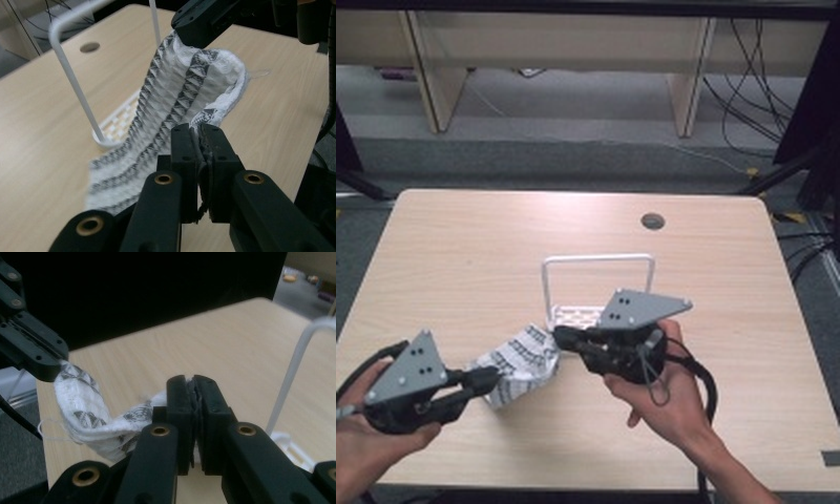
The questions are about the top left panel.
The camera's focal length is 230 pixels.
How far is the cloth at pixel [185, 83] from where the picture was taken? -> 16.6 cm
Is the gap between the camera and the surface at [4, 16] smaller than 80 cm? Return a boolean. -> false
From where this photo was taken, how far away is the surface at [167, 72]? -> 17.3 cm
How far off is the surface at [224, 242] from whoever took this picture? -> 24.8 cm
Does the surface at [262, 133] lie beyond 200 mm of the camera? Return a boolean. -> true
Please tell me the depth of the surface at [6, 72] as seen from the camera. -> 169.4 cm
